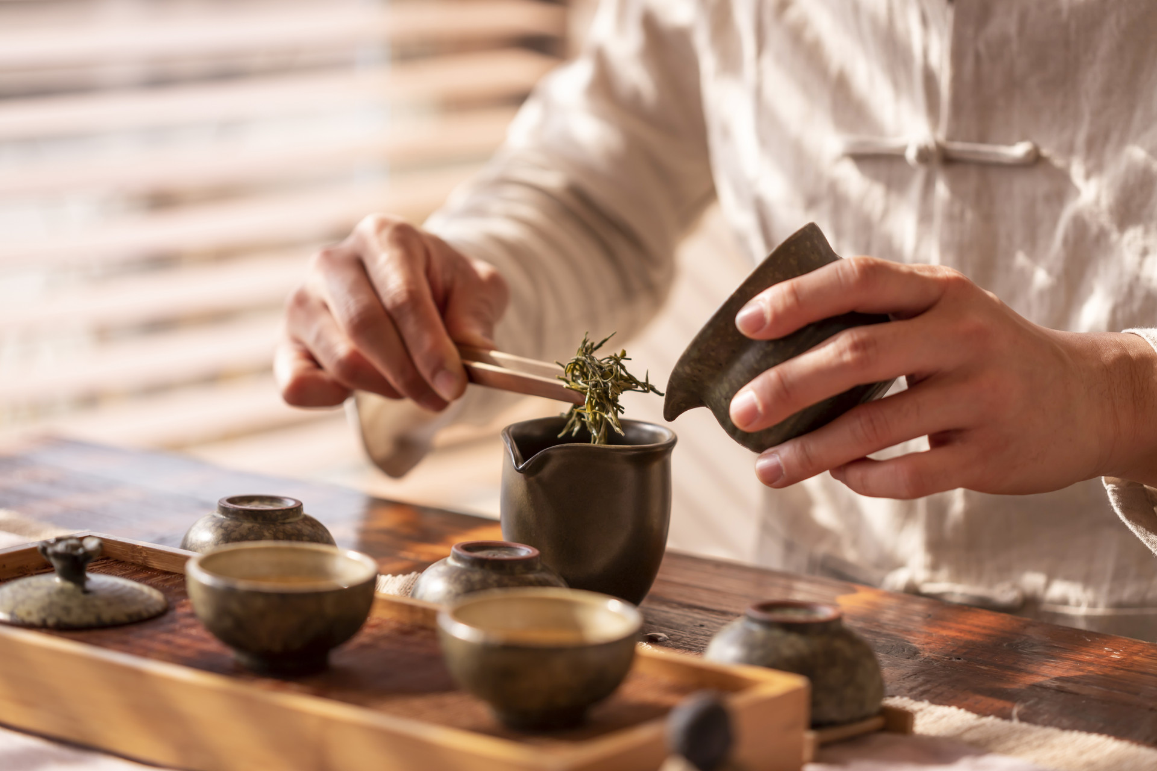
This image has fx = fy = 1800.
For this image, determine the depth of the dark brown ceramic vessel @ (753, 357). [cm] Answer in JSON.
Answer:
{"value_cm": 71.8}
